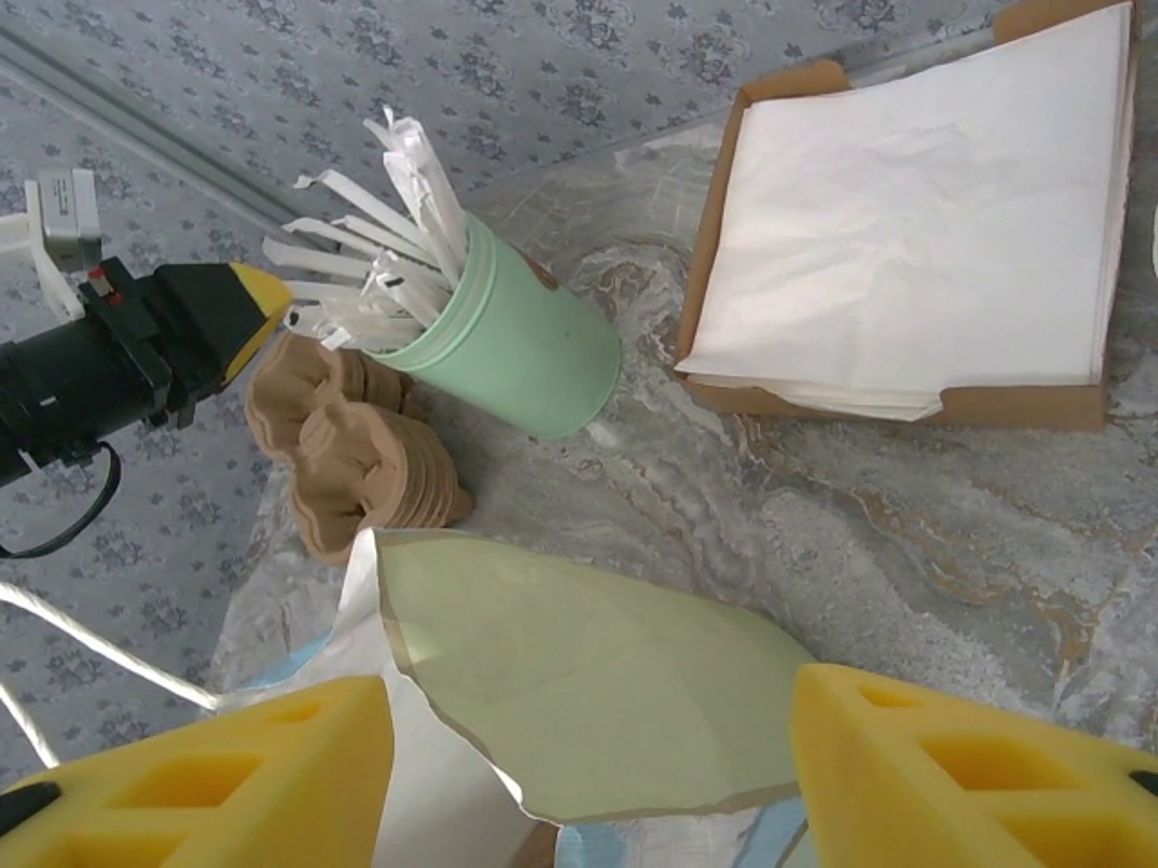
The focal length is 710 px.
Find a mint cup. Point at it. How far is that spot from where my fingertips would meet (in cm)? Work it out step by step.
Where the fingertips would meet: pixel (589, 702), depth ≈ 9.3 cm
Mint cup: pixel (516, 348), depth ≈ 44.1 cm
Ahead = object depth - fingertip depth = 44.1 - 9.3 = 34.8 cm
Right of the fingertips ≈ -4.1 cm
Down from the fingertips ≈ -8.9 cm
Straight-line distance = sqrt(ahead^2 + right^2 + down^2) = sqrt(34.8^2 + (-4.1)^2 + (-8.9)^2) = 36.2 cm
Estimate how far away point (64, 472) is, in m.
0.670
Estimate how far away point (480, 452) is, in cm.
57.5
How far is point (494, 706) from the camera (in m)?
0.175
